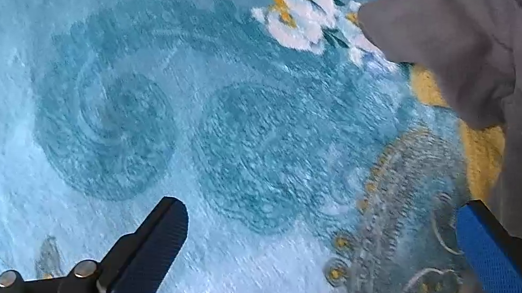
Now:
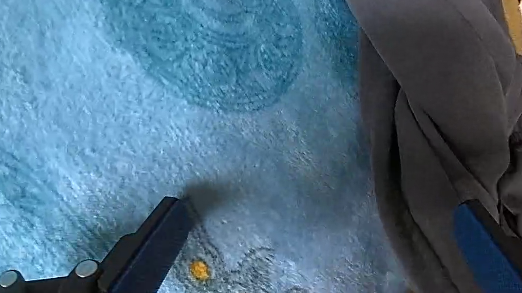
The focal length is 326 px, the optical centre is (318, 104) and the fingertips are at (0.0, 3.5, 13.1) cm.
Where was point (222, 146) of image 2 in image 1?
[81, 216]
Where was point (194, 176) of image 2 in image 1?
[59, 226]
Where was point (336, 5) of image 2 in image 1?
[225, 123]
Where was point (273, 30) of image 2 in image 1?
[144, 144]
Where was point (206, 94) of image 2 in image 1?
[77, 181]
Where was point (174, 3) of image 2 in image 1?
[73, 120]
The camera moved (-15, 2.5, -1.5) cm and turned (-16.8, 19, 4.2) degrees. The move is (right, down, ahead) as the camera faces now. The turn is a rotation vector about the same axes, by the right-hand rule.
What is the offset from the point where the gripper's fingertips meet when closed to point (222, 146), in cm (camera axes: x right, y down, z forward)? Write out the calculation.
In image 1: (81, 216)
Lens distortion: too large to triangulate
Estimated depth ~ 13.0 cm
Right of the camera = (x - centre x) * depth / focal length = (222 - 318) * 13.0 / 326 = -3.8 cm
Down from the camera = (y - centre y) * depth / focal length = (146 - 104) * 13.0 / 326 = 1.7 cm
Offset = (right, down, depth) - fingertips = (-3.8, 1.7, 13.0) - (0.0, 3.5, 13.1) = (-3.8, -1.8, -0.1) cm
Between the fingers? maybe
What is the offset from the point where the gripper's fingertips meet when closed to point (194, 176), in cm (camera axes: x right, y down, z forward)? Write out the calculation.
In image 1: (59, 226)
Lens distortion: too large to triangulate
Estimated depth ~ 11.8 cm
Right of the camera ~ -4.8 cm
Down from the camera ~ 2.8 cm
Offset = (right, down, depth) - fingertips = (-4.8, 2.8, 11.8) - (0.0, 3.5, 13.1) = (-4.8, -0.7, -1.3) cm
Between the fingers? maybe
